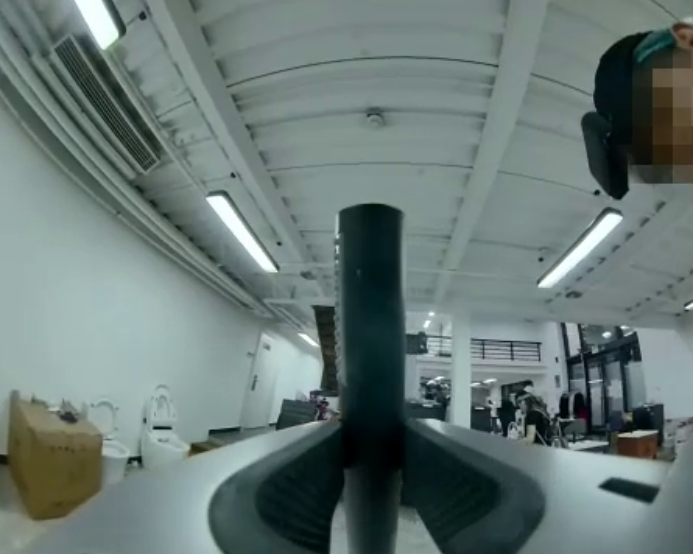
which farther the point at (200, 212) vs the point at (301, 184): The point at (200, 212).
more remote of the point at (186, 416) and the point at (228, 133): The point at (186, 416).
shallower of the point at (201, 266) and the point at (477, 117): The point at (477, 117).
